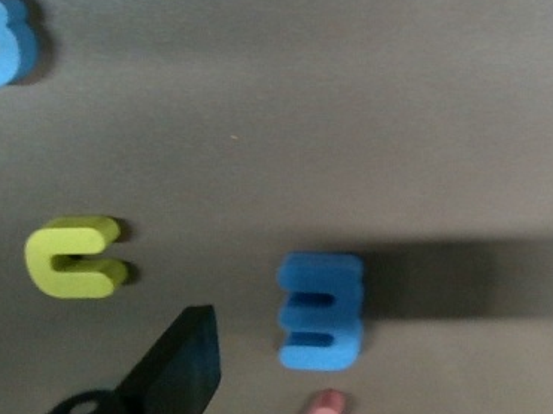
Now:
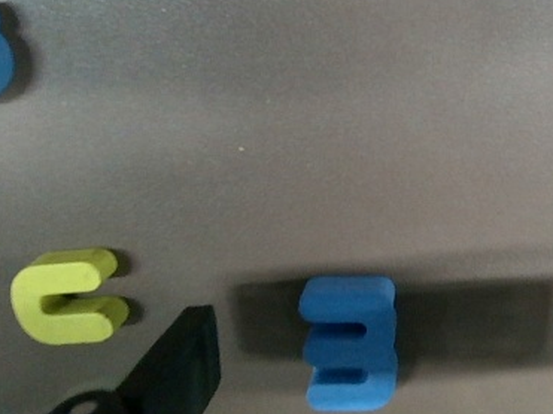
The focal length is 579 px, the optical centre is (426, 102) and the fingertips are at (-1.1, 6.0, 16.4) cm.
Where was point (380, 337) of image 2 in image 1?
[349, 307]
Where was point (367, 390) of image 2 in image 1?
[334, 353]
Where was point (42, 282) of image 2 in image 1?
[53, 243]
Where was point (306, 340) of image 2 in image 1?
[281, 305]
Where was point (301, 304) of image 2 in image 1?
[279, 274]
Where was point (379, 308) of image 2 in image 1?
[350, 282]
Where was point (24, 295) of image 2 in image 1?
[36, 253]
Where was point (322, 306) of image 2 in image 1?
[298, 277]
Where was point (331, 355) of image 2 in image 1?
[303, 321]
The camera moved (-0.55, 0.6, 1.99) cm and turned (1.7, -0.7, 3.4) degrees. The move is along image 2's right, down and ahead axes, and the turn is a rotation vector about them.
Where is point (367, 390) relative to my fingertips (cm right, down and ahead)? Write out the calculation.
Same point in image 1: (334, 353)
Lens distortion: small, but the shift is too small to rely on once the turn is undone
Depth: about 15.1 cm
Right of the camera = (x - centre x) * depth / focal length = (367 - 426) * 15.1 / 579 = -1.5 cm
Down from the camera = (y - centre y) * depth / focal length = (390 - 102) * 15.1 / 579 = 7.5 cm
From the fingertips = (right, down, depth) - fingertips = (-1.5, 7.5, 15.1) - (-1.1, 6.0, 16.4) = (-0.4, 1.5, -1.3) cm
Would closing now pinch that exact spot? maybe
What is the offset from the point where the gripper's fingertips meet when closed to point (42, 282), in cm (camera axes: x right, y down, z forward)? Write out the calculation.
Same point in image 1: (53, 243)
Lens distortion: small
Corrected for the turn = (53, 243) rotated by (-1.7, 0.7, -3.4) degrees = (69, 282)
Disparity in x = 69 - 42 = 27 px
Pixels from centre = 69 - 426 = -357 px
Depth = (focal length * move right - pixels from centre * move ahead) / disparity = (579 * (-0.55) - (-357) * 1.99) / 27 = (-318.45 - (-710.43)) / 27 = 391.98 / 27 = 14.5 cm
Right of the camera: about -9.8 cm
Down from the camera: about 4.6 cm
From the fingertips = (right, down, depth) - fingertips = (-9.8, 4.6, 14.5) - (-1.1, 6.0, 16.4) = (-8.7, -1.4, -1.9) cm
Would closing now pinch that exact spot? no
